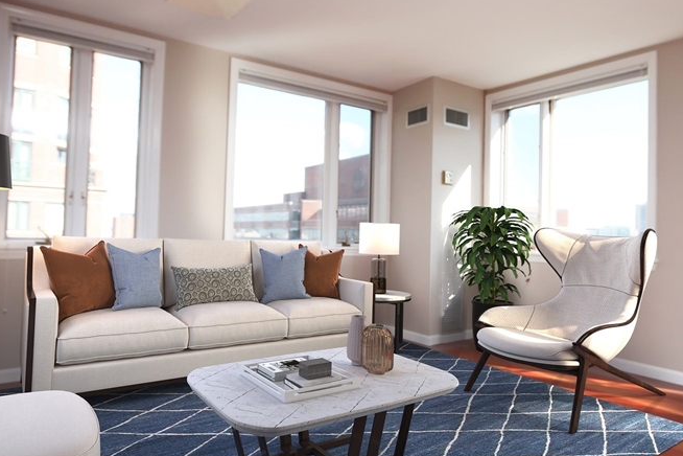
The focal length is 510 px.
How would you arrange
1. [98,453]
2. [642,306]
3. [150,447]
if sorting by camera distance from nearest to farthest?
[98,453] < [150,447] < [642,306]

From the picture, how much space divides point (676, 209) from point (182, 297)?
3.66 metres

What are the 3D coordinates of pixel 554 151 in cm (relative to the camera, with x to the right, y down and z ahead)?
(206, -74, 472)

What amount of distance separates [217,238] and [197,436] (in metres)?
2.12

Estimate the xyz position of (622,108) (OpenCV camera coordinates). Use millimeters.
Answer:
(2428, -1030, 4149)

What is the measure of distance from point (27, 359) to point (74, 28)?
238 centimetres

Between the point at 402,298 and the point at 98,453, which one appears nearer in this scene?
the point at 98,453

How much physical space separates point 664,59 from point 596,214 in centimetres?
136

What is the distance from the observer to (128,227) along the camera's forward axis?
4.20 meters

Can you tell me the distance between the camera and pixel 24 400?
184cm

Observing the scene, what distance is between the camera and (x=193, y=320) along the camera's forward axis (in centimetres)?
336

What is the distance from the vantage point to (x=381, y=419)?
6.60ft

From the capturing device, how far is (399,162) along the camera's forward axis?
5326 mm

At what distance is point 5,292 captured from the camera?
373cm

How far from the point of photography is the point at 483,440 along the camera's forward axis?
8.28 feet

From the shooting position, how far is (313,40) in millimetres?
4173

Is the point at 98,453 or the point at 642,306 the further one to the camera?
the point at 642,306

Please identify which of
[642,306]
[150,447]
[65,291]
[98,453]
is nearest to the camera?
[98,453]

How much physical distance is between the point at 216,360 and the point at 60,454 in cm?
190

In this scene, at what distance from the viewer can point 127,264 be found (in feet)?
11.5

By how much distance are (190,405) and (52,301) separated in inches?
37.2

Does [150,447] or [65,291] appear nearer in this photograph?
[150,447]

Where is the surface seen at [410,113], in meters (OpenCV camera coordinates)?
(0.74, -1.19, 5.21)
